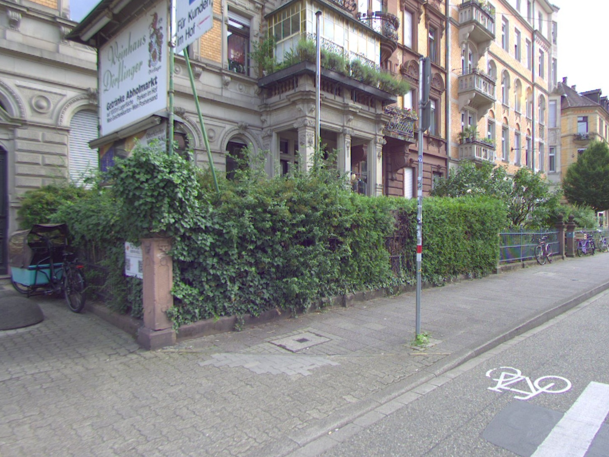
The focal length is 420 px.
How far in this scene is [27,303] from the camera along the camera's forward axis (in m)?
6.85

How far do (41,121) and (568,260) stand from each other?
17.9 m

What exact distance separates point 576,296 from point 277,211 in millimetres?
6697

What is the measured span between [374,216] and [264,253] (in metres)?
2.70

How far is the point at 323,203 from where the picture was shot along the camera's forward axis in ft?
22.5

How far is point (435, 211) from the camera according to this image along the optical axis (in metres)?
9.47

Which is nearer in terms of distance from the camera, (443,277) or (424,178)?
(443,277)

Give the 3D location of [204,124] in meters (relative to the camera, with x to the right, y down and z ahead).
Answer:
(-1.38, -1.38, 5.74)

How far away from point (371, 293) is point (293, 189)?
2.74 m

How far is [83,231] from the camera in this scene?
248 inches

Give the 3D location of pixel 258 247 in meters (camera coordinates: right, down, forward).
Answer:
(-0.68, 0.27, 6.18)

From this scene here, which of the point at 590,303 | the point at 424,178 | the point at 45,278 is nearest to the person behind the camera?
the point at 45,278

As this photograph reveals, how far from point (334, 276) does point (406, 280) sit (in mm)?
2328

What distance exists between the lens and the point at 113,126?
680cm

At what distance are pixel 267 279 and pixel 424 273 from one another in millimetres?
4653

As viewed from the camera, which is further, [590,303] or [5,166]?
[5,166]

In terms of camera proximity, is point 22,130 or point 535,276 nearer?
point 22,130

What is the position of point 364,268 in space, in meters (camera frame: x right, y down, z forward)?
(1.14, 0.72, 7.82)

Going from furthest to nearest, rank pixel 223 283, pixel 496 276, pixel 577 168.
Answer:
pixel 577 168, pixel 496 276, pixel 223 283

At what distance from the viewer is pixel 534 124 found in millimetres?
33048

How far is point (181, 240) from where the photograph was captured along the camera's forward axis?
17.3 ft

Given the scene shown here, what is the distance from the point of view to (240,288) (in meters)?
5.92

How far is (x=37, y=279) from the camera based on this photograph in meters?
7.01
